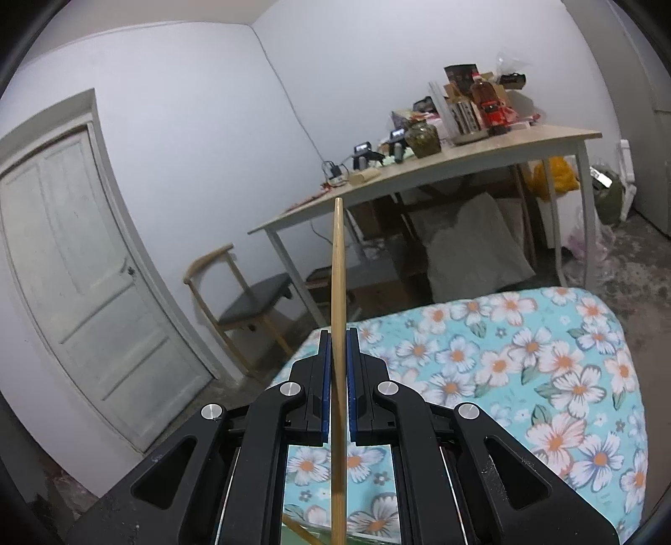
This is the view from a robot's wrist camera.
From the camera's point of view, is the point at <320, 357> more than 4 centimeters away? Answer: yep
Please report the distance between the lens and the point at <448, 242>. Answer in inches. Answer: Its depth is about 40.2 inches.
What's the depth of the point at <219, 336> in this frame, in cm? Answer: Depth: 130.5 centimeters.
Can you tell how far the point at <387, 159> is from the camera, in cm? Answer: Maybe 111.5 centimeters.
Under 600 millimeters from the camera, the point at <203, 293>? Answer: nope
